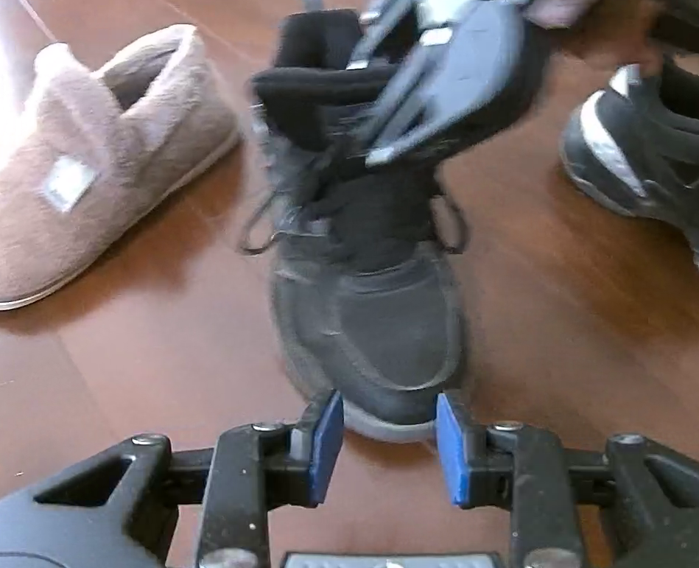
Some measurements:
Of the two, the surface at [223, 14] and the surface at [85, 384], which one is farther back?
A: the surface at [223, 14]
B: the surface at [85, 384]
A
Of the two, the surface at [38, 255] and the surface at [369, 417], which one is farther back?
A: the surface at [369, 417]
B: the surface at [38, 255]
B
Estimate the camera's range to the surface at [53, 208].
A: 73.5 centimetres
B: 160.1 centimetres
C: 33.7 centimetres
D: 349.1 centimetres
C
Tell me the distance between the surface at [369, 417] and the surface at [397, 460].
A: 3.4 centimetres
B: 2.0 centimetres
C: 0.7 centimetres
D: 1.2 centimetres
A
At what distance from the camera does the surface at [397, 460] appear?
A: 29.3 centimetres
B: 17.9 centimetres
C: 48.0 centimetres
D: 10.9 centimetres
A
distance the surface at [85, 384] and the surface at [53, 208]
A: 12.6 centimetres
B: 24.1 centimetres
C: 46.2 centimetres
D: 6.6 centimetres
A
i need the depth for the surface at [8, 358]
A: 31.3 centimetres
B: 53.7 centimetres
A
